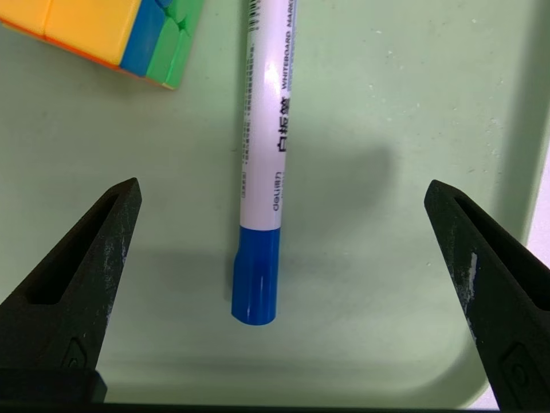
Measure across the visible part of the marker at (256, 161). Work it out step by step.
Actual span ≈ 1.6 cm
Endpoints: (241, 160), (284, 163)
Apparent span = √((284 - 241)² + (163 - 160)²) = 43 px
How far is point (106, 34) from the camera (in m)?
0.08
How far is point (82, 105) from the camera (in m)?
0.14
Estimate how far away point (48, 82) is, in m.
0.14
